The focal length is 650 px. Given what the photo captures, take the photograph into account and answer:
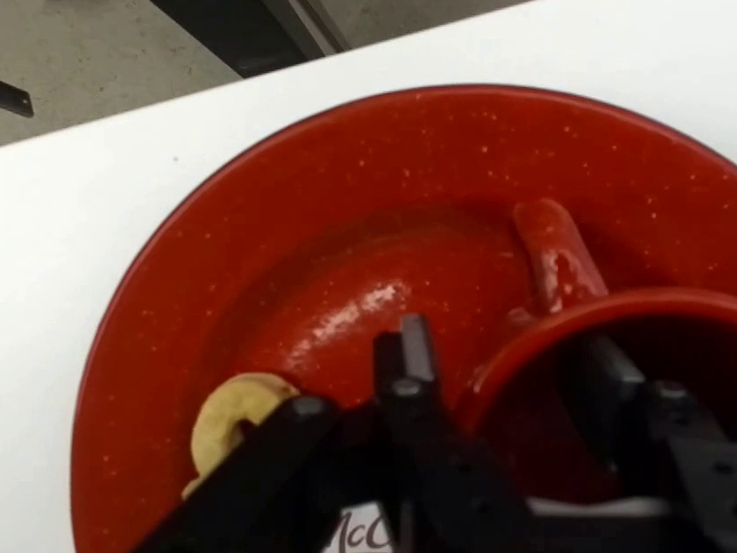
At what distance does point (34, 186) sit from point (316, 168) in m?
0.123

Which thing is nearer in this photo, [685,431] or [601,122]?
[685,431]

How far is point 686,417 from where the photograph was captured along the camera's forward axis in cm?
12.0

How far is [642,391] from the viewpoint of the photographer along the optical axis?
0.433 ft

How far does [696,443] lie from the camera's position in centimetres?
10.5

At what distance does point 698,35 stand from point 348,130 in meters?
0.118

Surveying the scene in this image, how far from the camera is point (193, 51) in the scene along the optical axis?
1309 mm

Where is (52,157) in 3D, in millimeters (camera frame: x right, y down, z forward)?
(-117, -44, 243)

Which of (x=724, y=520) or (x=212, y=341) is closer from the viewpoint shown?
(x=724, y=520)

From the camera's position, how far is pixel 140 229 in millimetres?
239

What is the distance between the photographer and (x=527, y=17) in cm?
21.7

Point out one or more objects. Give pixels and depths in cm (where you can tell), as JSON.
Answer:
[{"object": "mug", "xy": [680, 304], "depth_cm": 13.8}, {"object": "pale ring-shaped snack", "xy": [240, 417]}]

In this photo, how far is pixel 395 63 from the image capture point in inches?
8.79

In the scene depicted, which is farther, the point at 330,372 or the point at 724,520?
the point at 330,372

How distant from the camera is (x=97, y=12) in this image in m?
1.341

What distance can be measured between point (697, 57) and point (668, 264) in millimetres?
72

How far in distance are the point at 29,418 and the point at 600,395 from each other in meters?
0.209

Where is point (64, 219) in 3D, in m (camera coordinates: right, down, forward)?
(-0.113, -0.021, 0.243)
